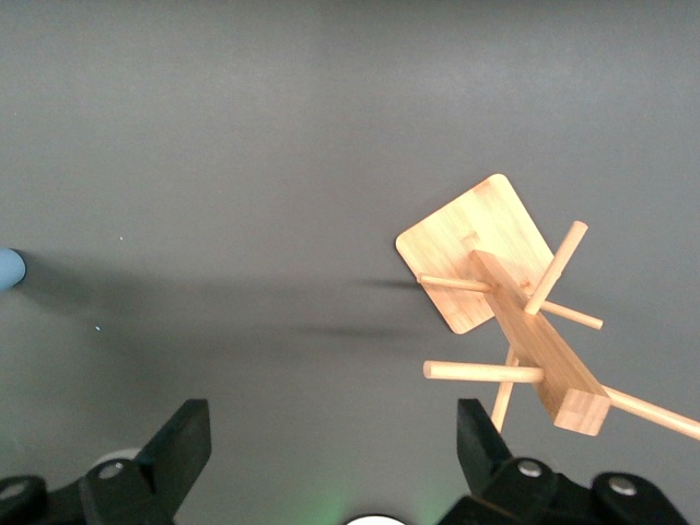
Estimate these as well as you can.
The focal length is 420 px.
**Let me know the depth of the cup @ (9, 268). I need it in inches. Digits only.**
23.4

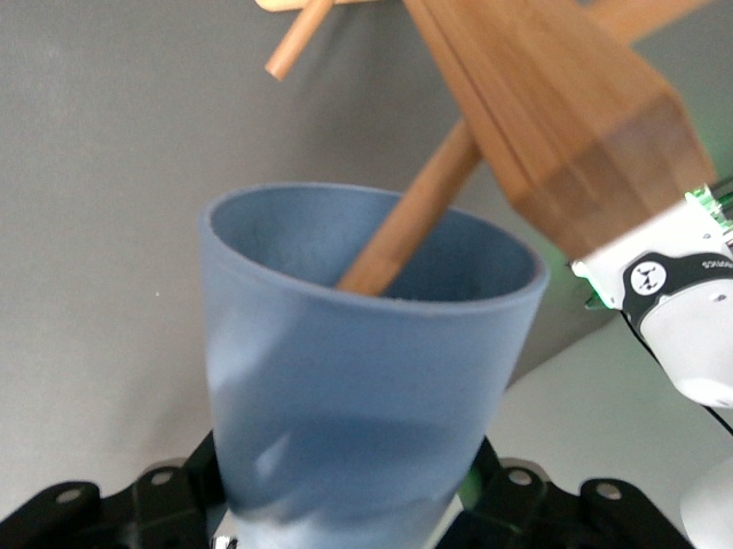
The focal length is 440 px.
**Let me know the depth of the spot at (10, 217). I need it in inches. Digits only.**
18.1

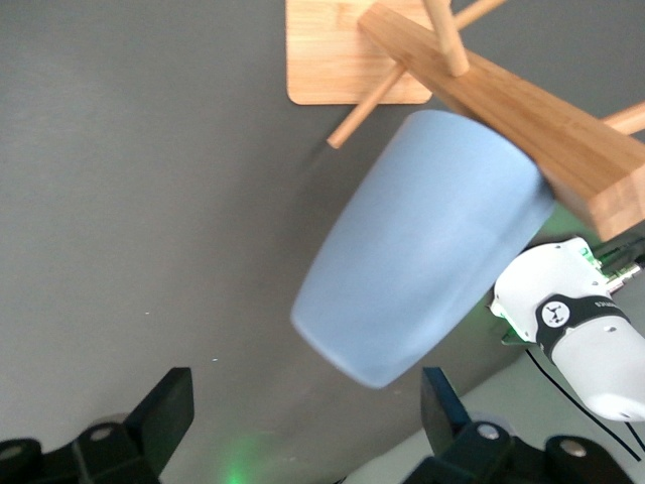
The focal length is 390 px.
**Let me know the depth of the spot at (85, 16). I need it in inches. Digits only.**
13.8

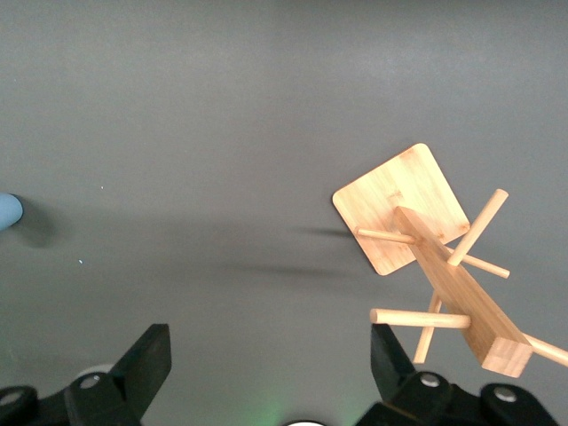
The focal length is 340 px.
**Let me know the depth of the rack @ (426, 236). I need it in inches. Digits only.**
15.4

